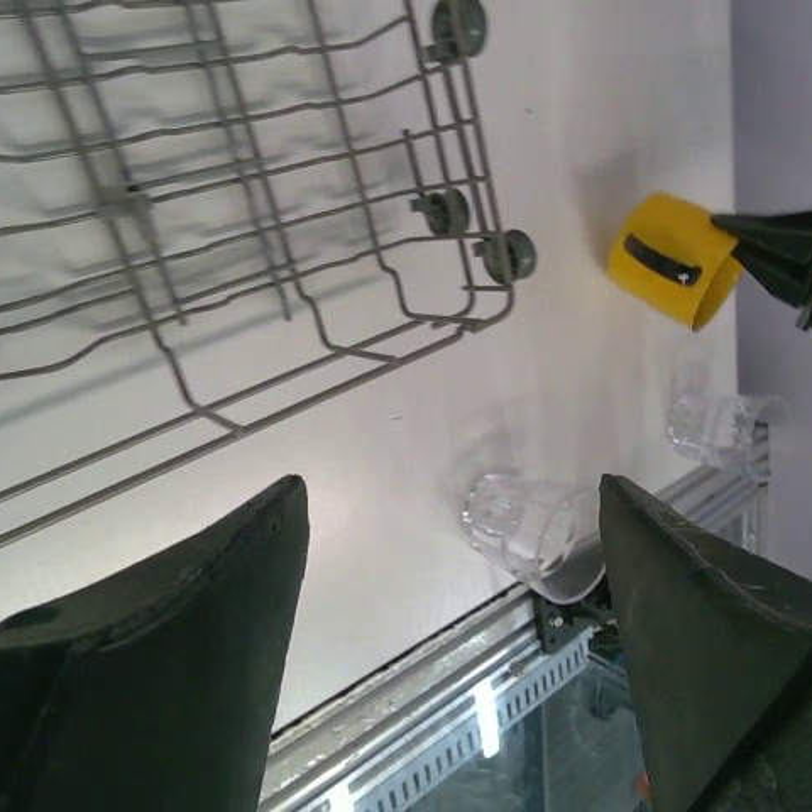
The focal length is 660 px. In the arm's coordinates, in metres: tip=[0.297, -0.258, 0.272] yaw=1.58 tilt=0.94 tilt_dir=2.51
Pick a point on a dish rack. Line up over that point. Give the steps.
Dish rack: at (173, 249)
Spot straight below the gripper: (146, 381)
Offset right in the image: about 0.018 m
Offset up in the image: about 0.068 m
Image right, in the arm's axes = (cos(yaw), sin(yaw)) = (cos(1.58), sin(1.58)) = (-0.009, 1.000)
Image up, in the arm's axes = (-sin(yaw), cos(yaw)) = (-1.000, -0.009)
Move = offset right * image right + offset up * image up = 0.018 * (-0.009, 1.000) + 0.068 * (-1.000, -0.009) = (-0.068, 0.017) m
Target = tip + move = (0.297, -0.258) + (-0.068, 0.017) = (0.229, -0.241) m
Length of the move = sqrt((-0.068)^2 + 0.017^2) = 0.070 m
Lined up before the move (within 0.02 m)? 0.070 >= 0.02, so no
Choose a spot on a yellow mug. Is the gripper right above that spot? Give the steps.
Yellow mug: at (672, 261)
Spot straight below the gripper: (146, 381)
Offset right in the image: about 0.346 m
Offset up in the image: about 0.066 m
Image right, in the arm's axes = (cos(yaw), sin(yaw)) = (cos(1.58), sin(1.58)) = (-0.009, 1.000)
Image up, in the arm's axes = (-sin(yaw), cos(yaw)) = (-1.000, -0.009)
Move = offset right * image right + offset up * image up = 0.346 * (-0.009, 1.000) + 0.066 * (-1.000, -0.009) = (-0.069, 0.345) m
Target = tip + move = (0.297, -0.258) + (-0.069, 0.345) = (0.228, 0.087) m
Length of the move = sqrt((-0.069)^2 + 0.345^2) = 0.352 m
Lined up (within 0.02 m)? 0.352 >= 0.02, so no
